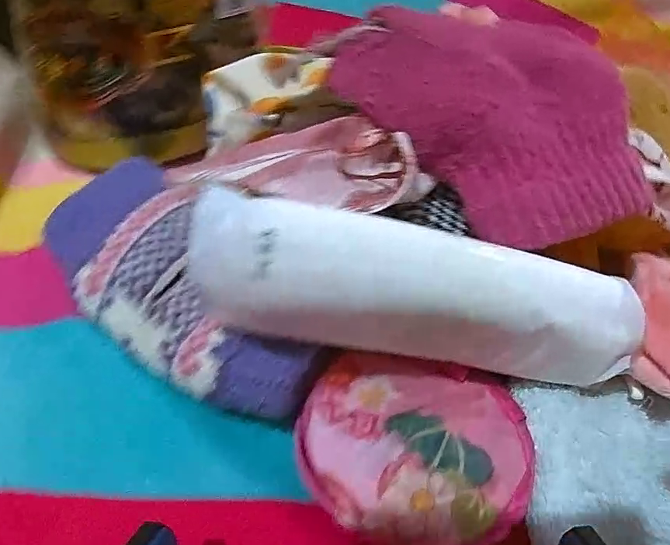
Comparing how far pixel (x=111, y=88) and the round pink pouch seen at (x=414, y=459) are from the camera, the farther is pixel (x=111, y=88).
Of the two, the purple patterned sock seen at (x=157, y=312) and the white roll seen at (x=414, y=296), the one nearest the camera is the white roll.
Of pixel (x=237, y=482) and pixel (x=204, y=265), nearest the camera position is pixel (x=204, y=265).
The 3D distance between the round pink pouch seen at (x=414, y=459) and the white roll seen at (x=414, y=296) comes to 0.043 m.
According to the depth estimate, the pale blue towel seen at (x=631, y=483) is 0.118 m from the camera.
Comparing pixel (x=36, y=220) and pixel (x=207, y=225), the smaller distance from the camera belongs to pixel (x=207, y=225).
